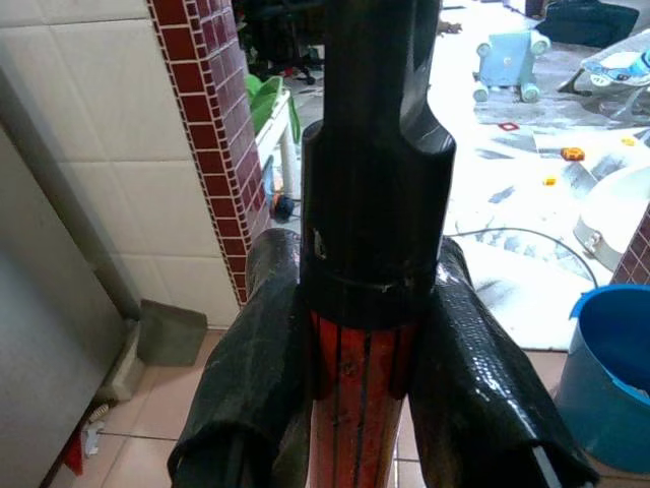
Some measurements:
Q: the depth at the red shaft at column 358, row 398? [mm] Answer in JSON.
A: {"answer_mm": 79}
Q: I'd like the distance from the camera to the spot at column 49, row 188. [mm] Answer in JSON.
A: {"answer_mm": 852}
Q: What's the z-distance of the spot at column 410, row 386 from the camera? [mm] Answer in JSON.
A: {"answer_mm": 80}
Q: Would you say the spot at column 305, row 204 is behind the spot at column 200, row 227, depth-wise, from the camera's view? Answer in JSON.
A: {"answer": false}
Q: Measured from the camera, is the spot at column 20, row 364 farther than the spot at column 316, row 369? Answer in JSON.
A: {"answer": true}
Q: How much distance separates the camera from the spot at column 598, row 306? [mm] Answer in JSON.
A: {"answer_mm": 770}
